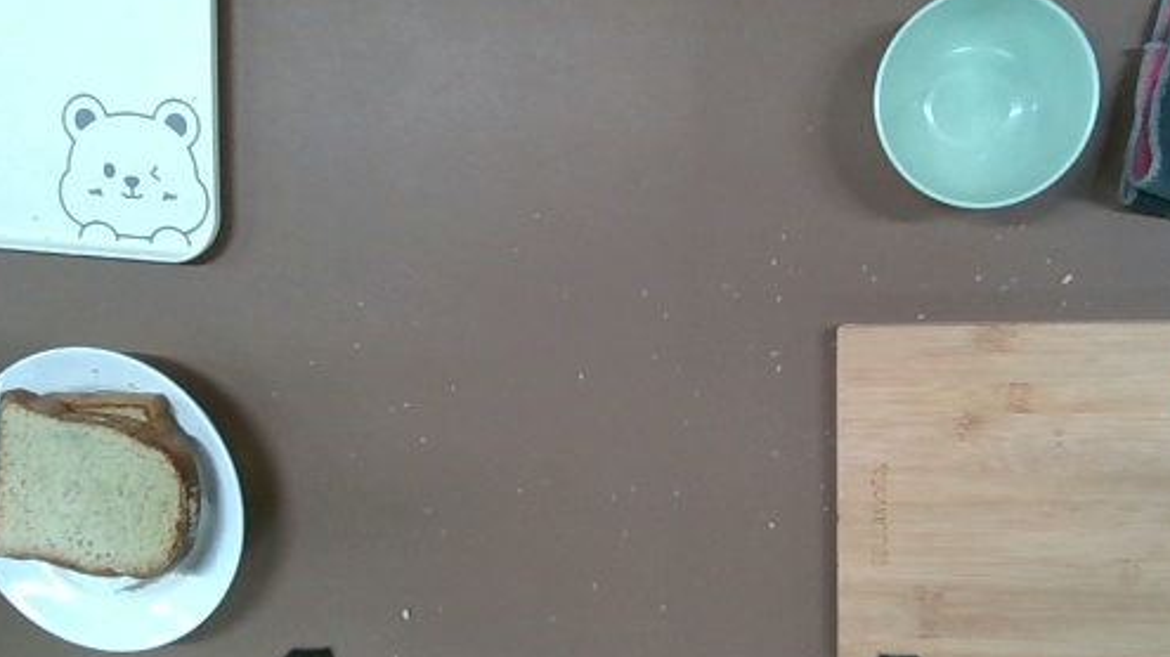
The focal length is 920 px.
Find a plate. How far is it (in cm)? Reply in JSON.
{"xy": [221, 530], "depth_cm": 63.7}
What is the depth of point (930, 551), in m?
0.58
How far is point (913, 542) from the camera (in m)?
0.58
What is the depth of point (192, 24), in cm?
61.1
